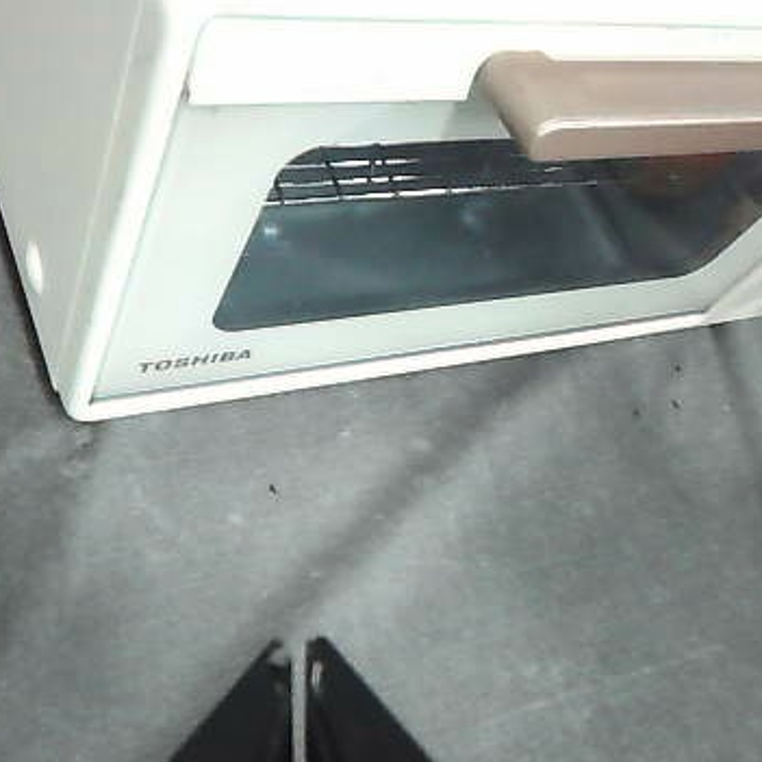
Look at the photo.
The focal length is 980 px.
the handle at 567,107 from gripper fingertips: 16.3cm
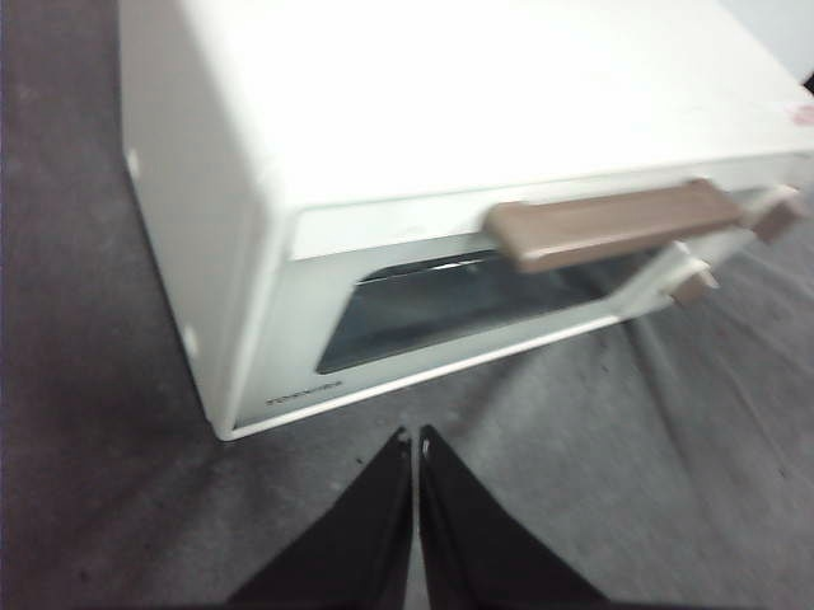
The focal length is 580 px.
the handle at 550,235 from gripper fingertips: 11.1cm
